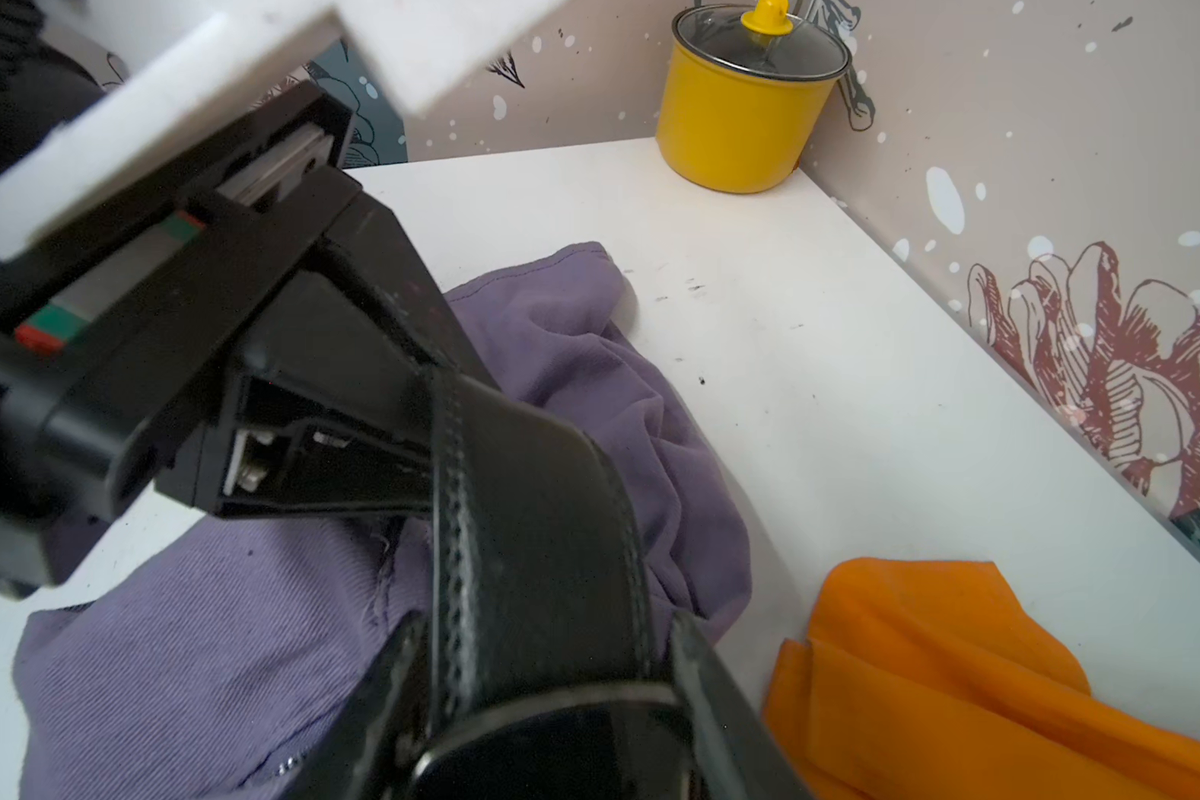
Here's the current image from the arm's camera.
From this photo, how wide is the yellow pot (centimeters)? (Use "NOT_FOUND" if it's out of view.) 16.0 centimeters, roughly.
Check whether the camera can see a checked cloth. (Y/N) N
